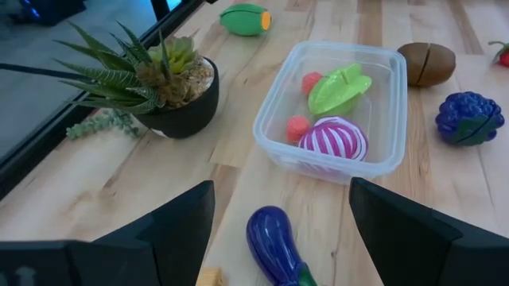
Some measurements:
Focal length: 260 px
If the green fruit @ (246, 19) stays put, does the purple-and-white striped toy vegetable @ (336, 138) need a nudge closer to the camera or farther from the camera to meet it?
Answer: Farther
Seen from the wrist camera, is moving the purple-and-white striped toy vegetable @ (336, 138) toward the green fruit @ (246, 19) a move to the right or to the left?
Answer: Left
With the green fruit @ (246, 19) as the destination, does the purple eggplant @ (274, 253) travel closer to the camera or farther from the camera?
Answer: Farther
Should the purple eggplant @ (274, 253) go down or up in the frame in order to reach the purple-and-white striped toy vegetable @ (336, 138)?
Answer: Up
